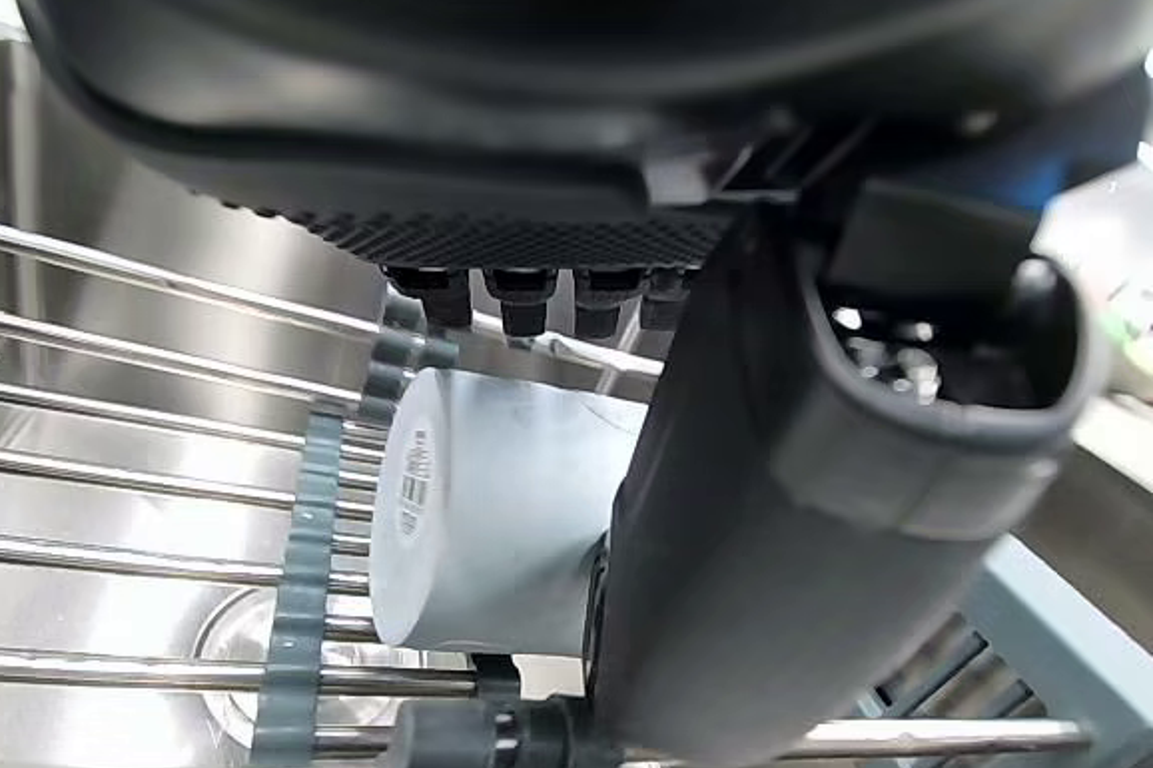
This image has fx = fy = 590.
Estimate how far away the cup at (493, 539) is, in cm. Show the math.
Physical size ~ 5.5 cm
Endpoints: (472, 650), (523, 382)
Size in the image = sqrt((523 - 472)**2 + (650 - 382)**2) = 273 px
Distance = focal length * physical size / size in the image = 590 * 5.5 / 273 = 11.9 cm
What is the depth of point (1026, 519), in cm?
47.5
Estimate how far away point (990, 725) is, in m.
0.147
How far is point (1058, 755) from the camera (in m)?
0.168
